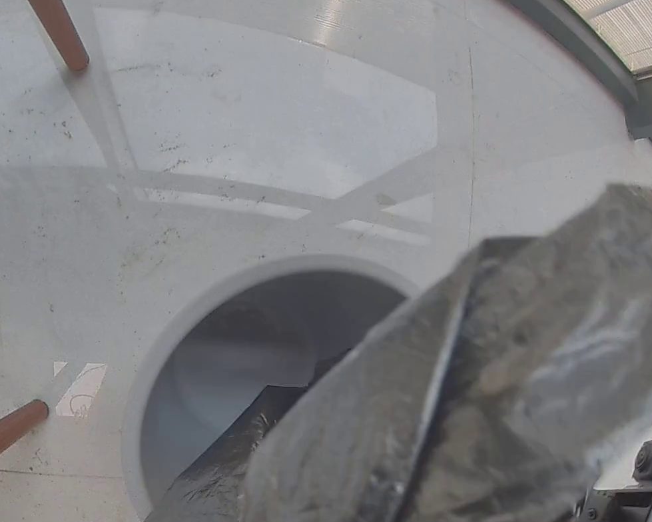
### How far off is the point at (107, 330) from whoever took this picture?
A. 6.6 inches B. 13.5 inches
B.

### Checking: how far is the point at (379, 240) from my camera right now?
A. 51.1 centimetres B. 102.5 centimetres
A.

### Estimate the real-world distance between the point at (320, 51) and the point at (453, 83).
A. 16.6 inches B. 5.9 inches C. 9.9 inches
C.

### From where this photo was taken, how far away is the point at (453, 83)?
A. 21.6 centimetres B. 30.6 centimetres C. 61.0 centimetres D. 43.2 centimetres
C.

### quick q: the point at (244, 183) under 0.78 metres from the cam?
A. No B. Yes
B.

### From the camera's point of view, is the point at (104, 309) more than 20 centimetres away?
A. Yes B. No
A.

